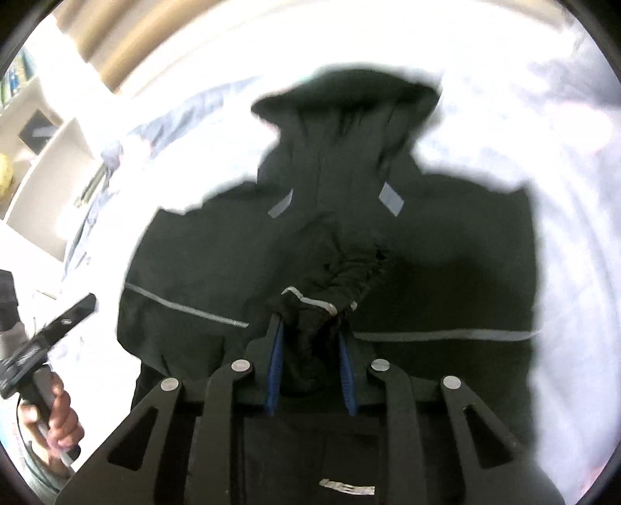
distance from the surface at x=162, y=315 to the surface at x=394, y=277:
266 millimeters
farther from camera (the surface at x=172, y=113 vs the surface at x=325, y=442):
the surface at x=172, y=113
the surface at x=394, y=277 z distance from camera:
194 millimeters
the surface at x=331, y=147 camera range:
290 millimeters
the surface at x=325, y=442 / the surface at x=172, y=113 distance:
846 millimeters
